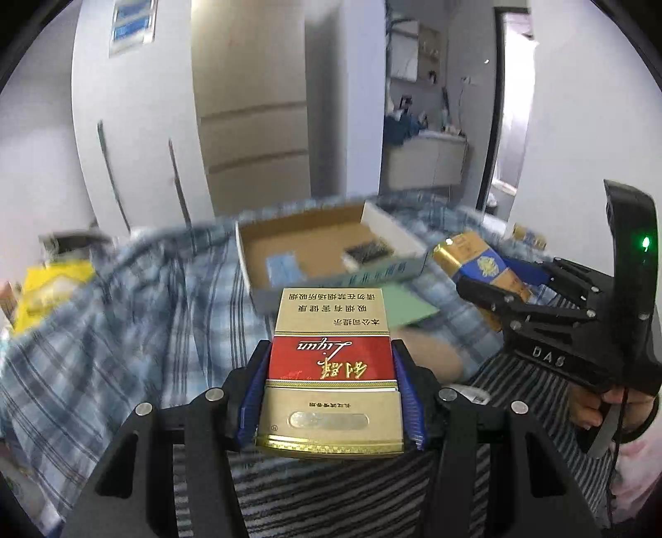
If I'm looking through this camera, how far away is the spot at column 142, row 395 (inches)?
I'd estimate 7.0in.
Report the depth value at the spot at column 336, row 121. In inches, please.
The depth is 50.9in.
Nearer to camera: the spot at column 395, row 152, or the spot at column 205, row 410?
Pretty sure it's the spot at column 205, row 410.
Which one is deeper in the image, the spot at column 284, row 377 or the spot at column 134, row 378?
It would be the spot at column 134, row 378.
